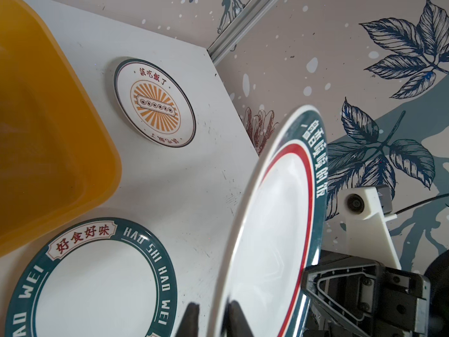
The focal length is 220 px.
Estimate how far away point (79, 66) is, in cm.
34.3
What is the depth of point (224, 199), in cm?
48.9
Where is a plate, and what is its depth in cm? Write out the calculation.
Location: (92, 308)
Endpoints: (11, 300), (176, 300)
Apparent size = 176 - 11 = 165 px
Physical size ≈ 17.8 cm
Depth = focal length × physical size / apparent size = 220 × 17.8 / 165 = 23.7 cm
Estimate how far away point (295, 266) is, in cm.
19.4
